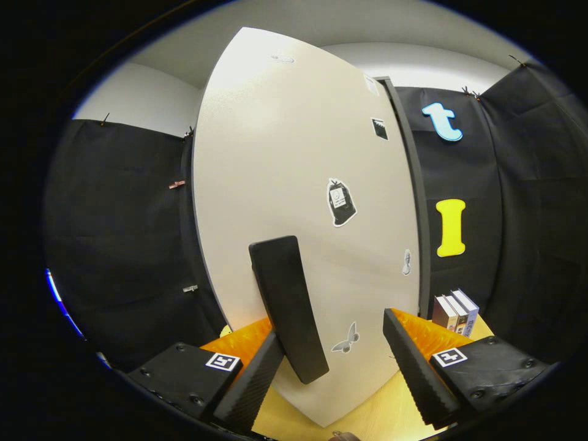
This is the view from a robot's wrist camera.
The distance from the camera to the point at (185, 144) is 121.2cm.
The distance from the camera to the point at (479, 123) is 71.2cm.
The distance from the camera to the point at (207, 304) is 105.6cm.
